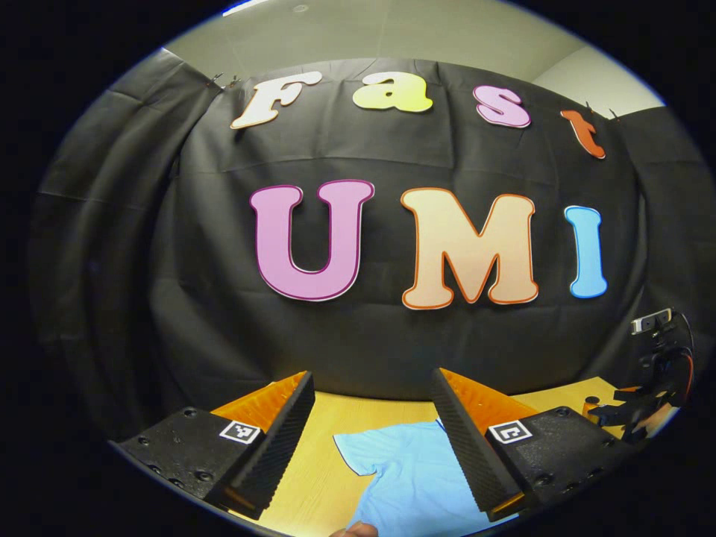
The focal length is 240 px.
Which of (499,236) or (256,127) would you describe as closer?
(499,236)

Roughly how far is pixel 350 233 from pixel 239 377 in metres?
0.58

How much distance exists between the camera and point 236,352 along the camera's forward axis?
596 millimetres

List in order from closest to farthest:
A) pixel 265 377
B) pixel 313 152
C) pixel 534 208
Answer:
1. pixel 534 208
2. pixel 313 152
3. pixel 265 377

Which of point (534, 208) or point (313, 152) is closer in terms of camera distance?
point (534, 208)

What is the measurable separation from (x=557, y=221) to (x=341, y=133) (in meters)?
0.62

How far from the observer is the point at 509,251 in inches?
18.03

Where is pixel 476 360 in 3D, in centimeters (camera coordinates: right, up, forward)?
(28.2, -25.2, 48.1)

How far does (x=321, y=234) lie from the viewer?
540 mm

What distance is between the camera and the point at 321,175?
54.4 cm

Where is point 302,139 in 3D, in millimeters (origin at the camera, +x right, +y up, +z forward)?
(-162, 409, 564)

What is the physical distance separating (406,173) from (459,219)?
174mm

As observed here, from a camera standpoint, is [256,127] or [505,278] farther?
[256,127]

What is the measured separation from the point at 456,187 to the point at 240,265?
582 millimetres

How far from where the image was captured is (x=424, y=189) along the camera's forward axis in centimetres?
50.0

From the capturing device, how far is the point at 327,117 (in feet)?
1.84

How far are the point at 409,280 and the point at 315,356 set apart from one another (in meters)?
0.32

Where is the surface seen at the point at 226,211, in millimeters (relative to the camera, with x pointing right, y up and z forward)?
(-379, 185, 592)

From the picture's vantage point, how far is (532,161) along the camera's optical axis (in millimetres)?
450

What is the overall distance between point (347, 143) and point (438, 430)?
807 millimetres

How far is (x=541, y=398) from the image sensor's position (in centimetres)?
40.5

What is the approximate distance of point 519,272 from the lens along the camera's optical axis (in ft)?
1.48

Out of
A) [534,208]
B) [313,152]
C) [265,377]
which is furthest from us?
[265,377]
